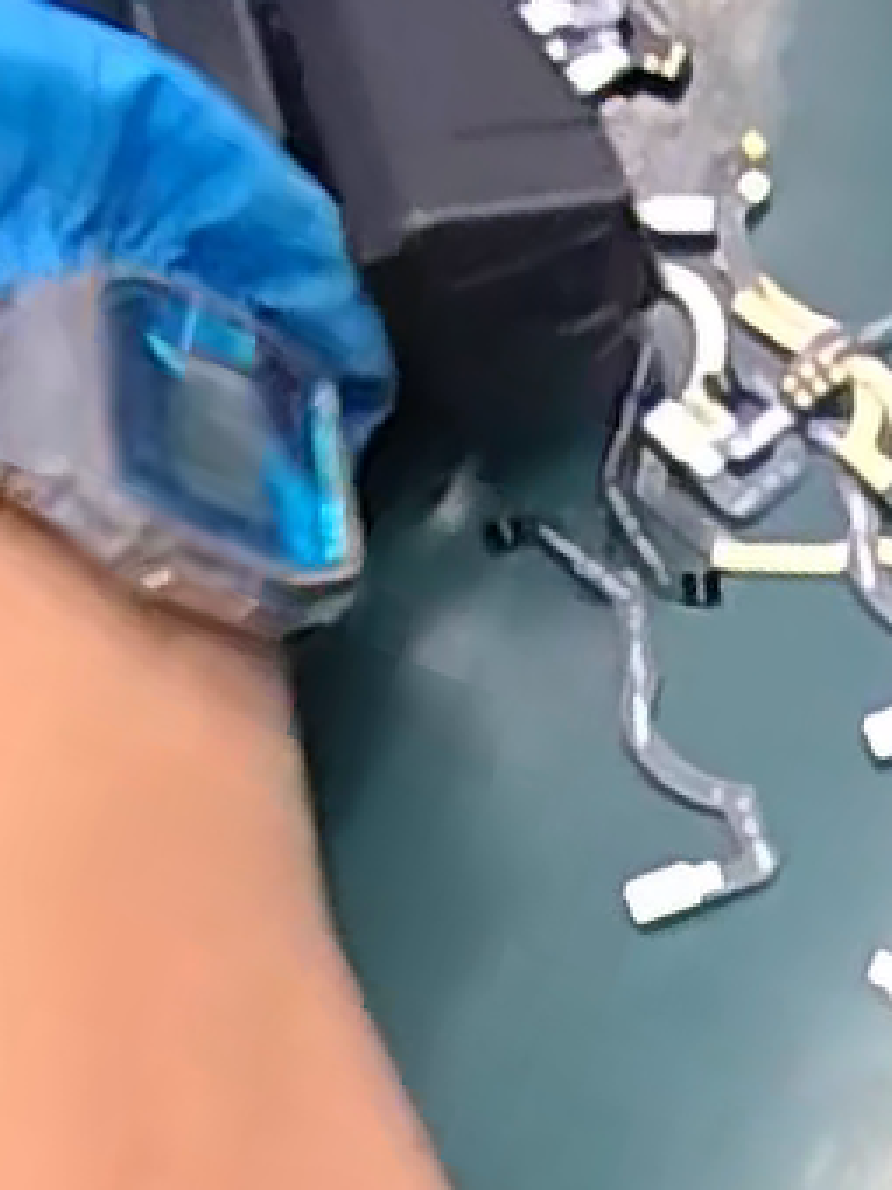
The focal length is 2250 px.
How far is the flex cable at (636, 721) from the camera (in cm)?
25.9
